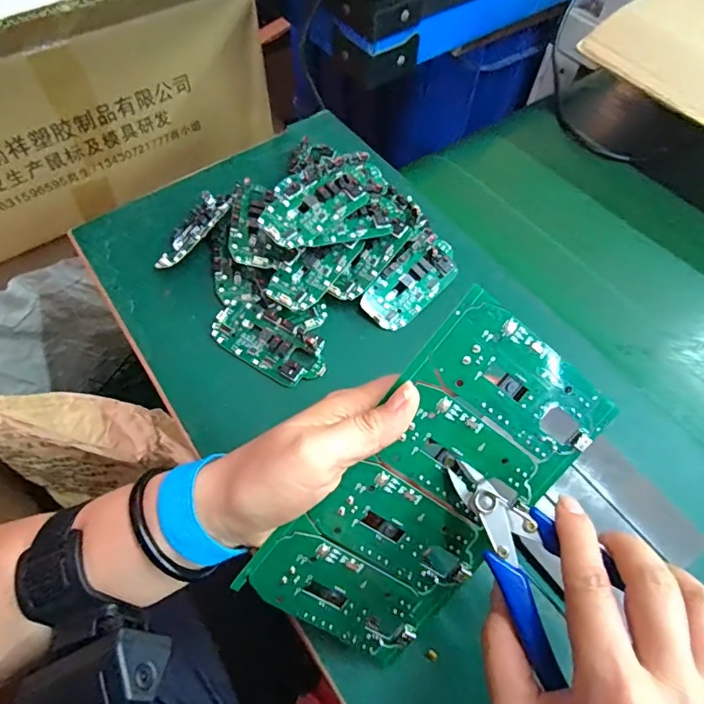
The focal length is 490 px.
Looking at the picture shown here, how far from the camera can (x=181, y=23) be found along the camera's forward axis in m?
0.52

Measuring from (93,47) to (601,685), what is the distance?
2.072 ft

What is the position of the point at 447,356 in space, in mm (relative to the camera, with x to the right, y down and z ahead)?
(45, 2, 229)

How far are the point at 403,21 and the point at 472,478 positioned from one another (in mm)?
474

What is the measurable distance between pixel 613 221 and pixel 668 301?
94mm

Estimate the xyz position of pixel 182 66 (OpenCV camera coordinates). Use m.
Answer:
(-0.196, -0.329, 0.559)

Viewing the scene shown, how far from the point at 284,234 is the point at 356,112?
562 millimetres

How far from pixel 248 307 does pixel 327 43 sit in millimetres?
344

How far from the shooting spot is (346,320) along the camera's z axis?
40.3cm

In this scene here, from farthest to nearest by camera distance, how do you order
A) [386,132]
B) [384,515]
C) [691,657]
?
[386,132] → [384,515] → [691,657]

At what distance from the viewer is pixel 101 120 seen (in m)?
0.54

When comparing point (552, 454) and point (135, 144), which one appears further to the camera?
point (135, 144)

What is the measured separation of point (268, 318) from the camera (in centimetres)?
39.7

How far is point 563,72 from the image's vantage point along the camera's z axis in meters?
0.69

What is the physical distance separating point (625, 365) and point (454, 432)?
223 mm

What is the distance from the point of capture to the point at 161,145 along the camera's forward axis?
60.5 centimetres

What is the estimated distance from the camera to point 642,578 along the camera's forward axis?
198mm

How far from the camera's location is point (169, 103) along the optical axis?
577 millimetres

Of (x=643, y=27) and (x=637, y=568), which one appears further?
(x=643, y=27)

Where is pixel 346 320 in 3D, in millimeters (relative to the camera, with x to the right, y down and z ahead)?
(-5, -26, 403)

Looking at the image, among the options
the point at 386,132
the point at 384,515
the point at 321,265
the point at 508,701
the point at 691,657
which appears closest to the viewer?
the point at 691,657

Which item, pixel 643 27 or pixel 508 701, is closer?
pixel 508 701

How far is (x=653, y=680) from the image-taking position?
0.584 feet
